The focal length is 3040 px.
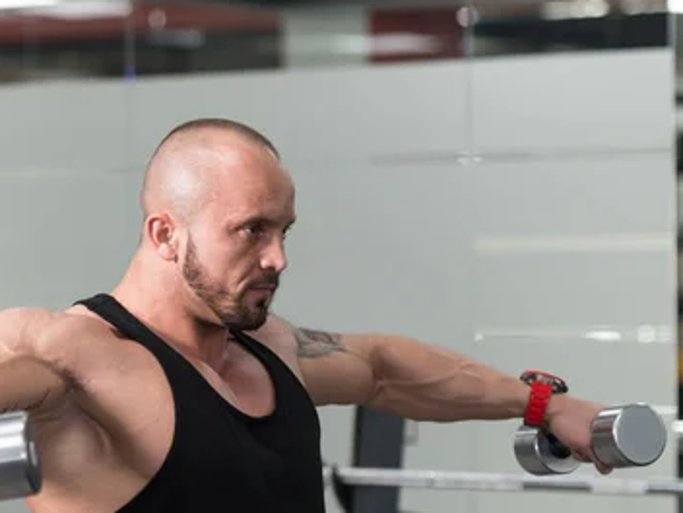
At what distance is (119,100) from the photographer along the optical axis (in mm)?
7693

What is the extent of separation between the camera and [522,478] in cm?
611

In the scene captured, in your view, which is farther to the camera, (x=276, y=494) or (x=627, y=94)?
(x=627, y=94)

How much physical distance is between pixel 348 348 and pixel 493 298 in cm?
277

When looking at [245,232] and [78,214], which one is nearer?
[245,232]

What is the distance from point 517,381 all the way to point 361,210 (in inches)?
115

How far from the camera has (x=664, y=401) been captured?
6804 millimetres

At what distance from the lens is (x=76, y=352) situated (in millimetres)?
3462

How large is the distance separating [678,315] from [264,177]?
3356mm

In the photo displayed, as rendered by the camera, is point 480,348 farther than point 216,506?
Yes

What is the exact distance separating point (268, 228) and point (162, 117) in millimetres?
4076

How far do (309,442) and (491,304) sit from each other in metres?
3.33

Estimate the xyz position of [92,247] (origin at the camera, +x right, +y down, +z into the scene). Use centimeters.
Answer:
(-64, -2, 775)

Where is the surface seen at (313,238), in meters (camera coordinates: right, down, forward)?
(-0.07, -0.04, 7.27)

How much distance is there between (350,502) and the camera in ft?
20.6

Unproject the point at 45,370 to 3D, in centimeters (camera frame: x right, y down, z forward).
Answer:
(-33, 13, 337)

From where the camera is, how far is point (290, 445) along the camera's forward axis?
362cm

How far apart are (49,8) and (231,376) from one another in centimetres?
427

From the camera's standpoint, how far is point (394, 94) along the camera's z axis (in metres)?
7.18

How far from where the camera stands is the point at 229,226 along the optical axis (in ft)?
11.5

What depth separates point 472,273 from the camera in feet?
23.1
